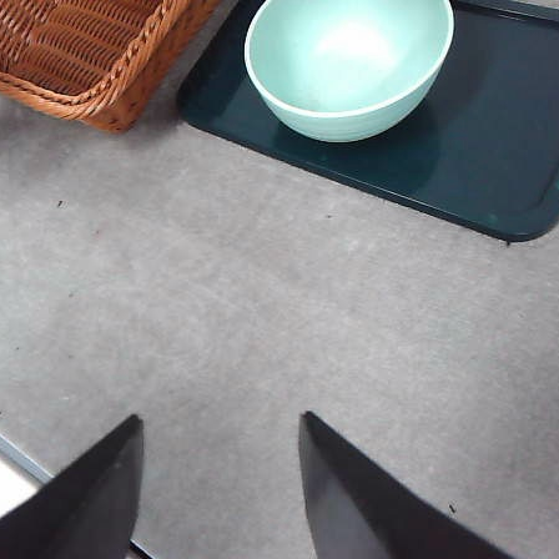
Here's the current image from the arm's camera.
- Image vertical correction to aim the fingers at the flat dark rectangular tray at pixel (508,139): up
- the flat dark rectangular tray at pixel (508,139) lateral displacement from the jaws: right: 7 inches
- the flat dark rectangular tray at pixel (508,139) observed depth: 13 inches
